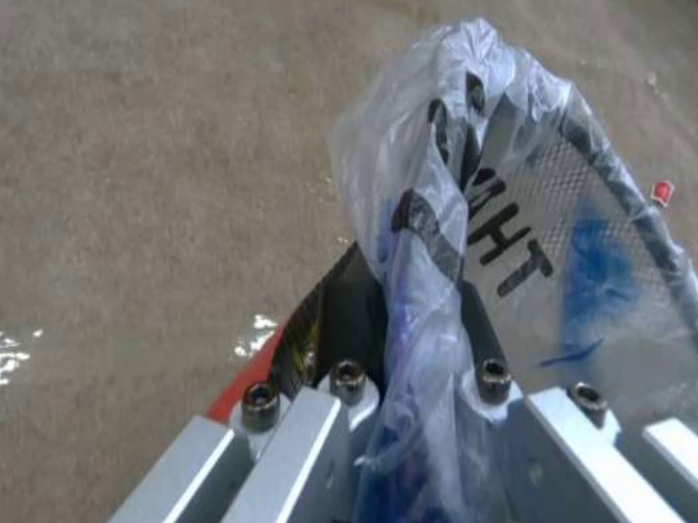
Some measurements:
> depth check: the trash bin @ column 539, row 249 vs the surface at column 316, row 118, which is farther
It's the surface at column 316, row 118.
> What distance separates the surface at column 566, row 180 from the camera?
18 centimeters or so.
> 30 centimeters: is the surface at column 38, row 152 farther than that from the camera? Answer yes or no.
Yes
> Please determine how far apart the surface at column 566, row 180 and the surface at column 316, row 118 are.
Estimated: 56 centimeters.
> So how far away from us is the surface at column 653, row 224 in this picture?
About 18 centimeters.
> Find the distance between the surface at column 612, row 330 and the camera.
19 centimeters, roughly.
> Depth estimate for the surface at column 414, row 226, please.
Close to 11 centimeters.
